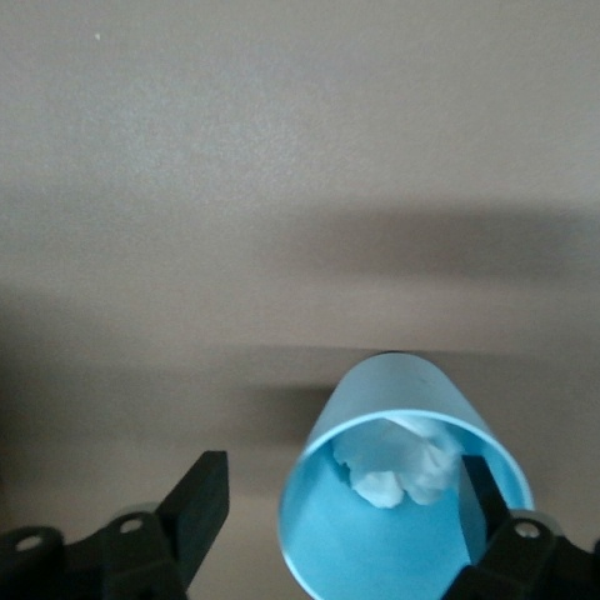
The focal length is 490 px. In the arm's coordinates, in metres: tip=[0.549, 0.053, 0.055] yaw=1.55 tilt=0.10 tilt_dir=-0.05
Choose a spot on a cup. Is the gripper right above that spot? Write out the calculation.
Cup: pixel (345, 538)
Going straight down, the gripper lands at: (348, 441)
Error right in the picture ~ -0.001 m
Error up in the picture ~ -0.029 m
Picture right, in the arm's axes = (cos(yaw), sin(yaw)) = (cos(1.55), sin(1.55)) = (0.021, 1.000)
Picture up, in the arm's axes = (-sin(yaw), cos(yaw)) = (-1.000, 0.021)
Move = error right * picture right + error up * picture up = -0.001 * (0.021, 1.000) + (-0.029) * (-1.000, 0.021) = (0.029, -0.002) m
New position = tip + move = (0.549, 0.053) + (0.029, -0.002) = (0.578, 0.051) m
Distance to move = sqrt(0.029**2 + (-0.002)**2) = 0.029 m
Lined up (within 0.02 m)? 0.029 >= 0.02, so no
